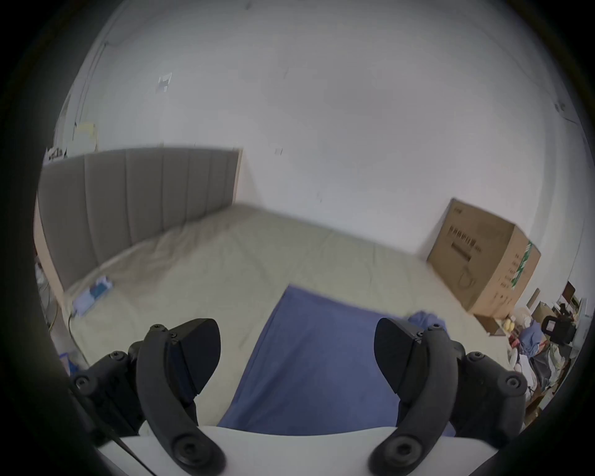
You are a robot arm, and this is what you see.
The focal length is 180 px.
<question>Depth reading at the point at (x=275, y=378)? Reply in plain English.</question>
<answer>The camera is 0.268 meters from the point at (x=275, y=378).</answer>
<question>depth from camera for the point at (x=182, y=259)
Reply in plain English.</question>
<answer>The depth is 0.507 meters.</answer>
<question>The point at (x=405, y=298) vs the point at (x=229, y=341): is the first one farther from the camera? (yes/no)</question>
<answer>Yes.</answer>
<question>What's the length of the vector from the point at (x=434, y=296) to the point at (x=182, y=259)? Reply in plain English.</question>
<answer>Somewhere around 1.064 meters.</answer>
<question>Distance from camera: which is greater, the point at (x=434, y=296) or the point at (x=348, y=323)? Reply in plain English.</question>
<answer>The more distant is the point at (x=434, y=296).</answer>
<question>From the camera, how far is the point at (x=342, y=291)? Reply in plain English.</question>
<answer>Looks like 0.566 meters.</answer>
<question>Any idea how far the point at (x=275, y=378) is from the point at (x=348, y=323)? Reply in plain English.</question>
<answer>0.255 meters</answer>
